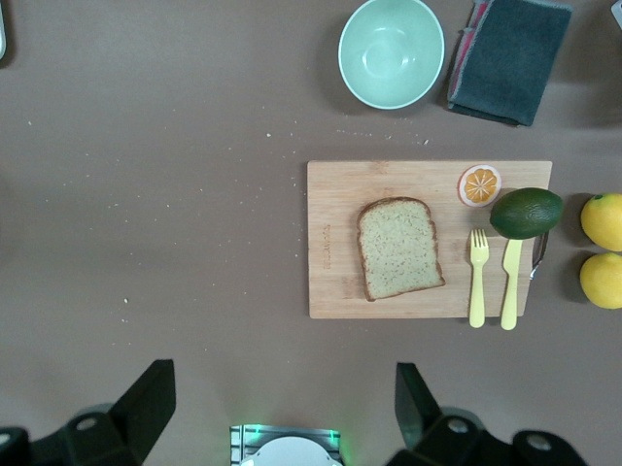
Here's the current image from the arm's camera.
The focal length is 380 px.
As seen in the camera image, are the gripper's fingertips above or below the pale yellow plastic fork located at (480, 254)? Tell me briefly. The gripper's fingertips appear below the pale yellow plastic fork located at (480, 254) in the camera image.
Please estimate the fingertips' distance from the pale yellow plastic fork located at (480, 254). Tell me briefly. Something like 44.2 centimeters.
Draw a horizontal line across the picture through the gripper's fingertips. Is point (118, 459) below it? Yes.
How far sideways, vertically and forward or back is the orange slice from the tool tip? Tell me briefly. I'd say 23.9 centimeters to the right, 9.0 centimeters up and 35.0 centimeters forward.
